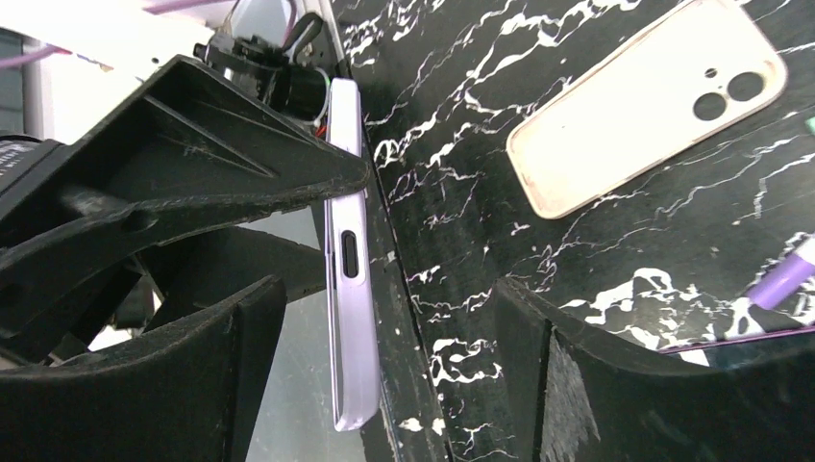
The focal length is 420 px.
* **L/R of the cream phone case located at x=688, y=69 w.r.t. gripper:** right
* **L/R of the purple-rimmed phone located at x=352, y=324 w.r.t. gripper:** left
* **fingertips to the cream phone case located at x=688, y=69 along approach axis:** 143 millimeters
